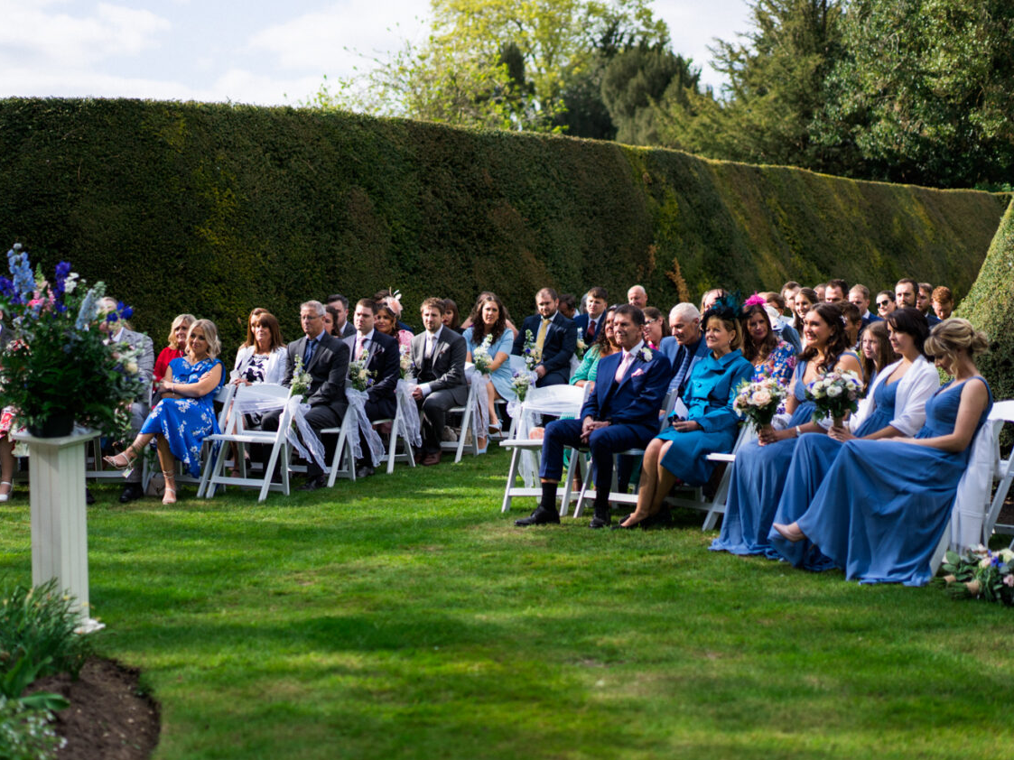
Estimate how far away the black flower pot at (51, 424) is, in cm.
505.1
